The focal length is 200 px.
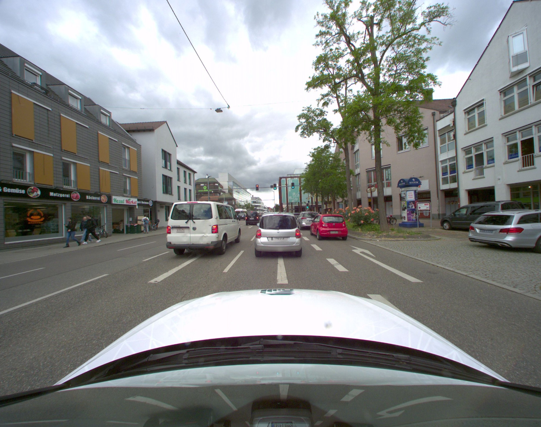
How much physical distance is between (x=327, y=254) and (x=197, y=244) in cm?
450

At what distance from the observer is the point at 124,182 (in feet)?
62.8

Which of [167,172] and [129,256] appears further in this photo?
[167,172]

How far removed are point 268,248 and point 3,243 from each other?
45.2 ft

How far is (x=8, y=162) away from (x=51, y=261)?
7.47 m

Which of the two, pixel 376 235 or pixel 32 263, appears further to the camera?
pixel 376 235

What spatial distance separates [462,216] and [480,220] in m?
6.12

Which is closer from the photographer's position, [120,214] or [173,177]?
[120,214]

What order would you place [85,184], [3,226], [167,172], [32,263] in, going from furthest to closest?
[167,172] → [85,184] → [3,226] → [32,263]

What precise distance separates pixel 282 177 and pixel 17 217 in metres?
55.5

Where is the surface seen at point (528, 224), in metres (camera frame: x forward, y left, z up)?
(7.15, -8.99, -0.41)

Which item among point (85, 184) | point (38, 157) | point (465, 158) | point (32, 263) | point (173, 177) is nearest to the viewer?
point (32, 263)

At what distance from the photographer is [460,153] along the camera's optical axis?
19006 mm

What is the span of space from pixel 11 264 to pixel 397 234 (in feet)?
54.8

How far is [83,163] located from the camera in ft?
47.6

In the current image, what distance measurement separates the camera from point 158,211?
1110 inches

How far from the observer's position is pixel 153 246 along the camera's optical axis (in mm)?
10208

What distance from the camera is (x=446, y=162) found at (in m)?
22.6

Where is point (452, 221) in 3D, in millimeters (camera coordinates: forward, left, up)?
(13968, -12323, -617)

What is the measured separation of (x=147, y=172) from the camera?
2345cm

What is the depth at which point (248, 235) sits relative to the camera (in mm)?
13766

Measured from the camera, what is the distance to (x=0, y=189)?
9995mm

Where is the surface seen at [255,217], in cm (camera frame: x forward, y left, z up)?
(2608, 244, -67)
